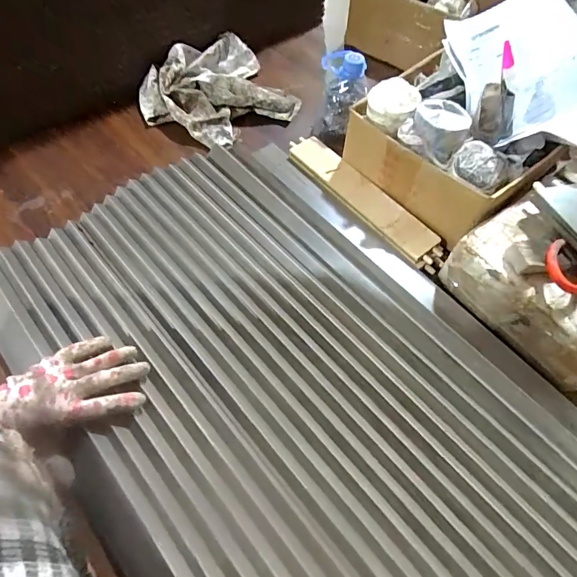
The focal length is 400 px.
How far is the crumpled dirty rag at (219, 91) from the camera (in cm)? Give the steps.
Edge pixels: (138, 95), (300, 105)
True size: about 30.7 cm
Apparent size = sqrt((300 - 138)^2 + (105 - 95)^2) = 162 px
Distance from the camera = focal length * true size / apparent size = 400 * 30.7 / 162 = 75.8 cm
